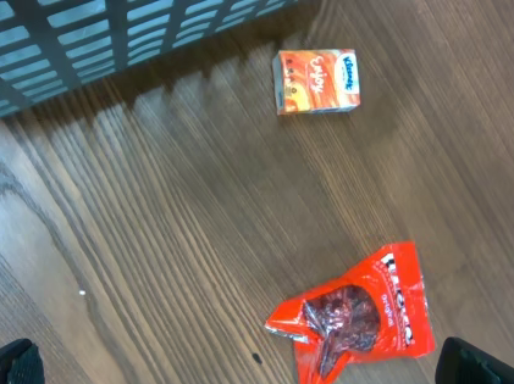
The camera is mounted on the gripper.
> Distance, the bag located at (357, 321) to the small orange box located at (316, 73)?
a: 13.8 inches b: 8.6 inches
b
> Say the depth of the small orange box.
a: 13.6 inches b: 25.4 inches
a
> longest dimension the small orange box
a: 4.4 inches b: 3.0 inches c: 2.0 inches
b
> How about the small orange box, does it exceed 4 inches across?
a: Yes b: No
b
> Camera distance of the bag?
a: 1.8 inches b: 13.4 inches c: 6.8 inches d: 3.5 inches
b
